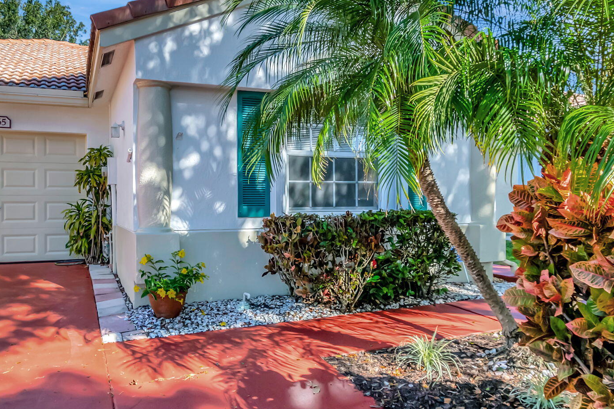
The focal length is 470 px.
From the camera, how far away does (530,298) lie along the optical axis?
2.74 m

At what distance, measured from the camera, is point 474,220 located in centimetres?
827

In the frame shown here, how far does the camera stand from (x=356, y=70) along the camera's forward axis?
14.4 feet

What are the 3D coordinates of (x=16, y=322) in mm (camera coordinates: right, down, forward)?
(-3434, 1396, 5230)

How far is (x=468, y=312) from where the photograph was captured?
6377 millimetres

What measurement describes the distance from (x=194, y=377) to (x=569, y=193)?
308 centimetres

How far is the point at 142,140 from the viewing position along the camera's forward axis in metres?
5.73

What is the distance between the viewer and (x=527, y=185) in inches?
116

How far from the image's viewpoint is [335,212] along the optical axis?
7.07 m

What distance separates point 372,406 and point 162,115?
4142mm

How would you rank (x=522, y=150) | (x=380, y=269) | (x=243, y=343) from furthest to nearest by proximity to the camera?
(x=380, y=269)
(x=243, y=343)
(x=522, y=150)

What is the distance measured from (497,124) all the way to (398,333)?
9.66 feet

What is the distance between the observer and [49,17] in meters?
26.2

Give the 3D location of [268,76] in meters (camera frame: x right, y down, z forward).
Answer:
(-0.54, -1.75, 6.39)

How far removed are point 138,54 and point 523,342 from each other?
5027 mm

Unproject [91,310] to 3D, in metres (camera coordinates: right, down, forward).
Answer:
(-2.78, 1.37, 5.82)

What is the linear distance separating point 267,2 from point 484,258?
608cm

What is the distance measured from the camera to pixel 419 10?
3574 mm

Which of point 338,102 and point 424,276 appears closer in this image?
point 338,102

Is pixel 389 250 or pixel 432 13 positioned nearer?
pixel 432 13

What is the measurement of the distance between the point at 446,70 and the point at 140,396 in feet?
10.9

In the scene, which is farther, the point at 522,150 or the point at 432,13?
the point at 432,13

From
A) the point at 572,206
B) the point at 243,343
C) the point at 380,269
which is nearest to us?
the point at 572,206
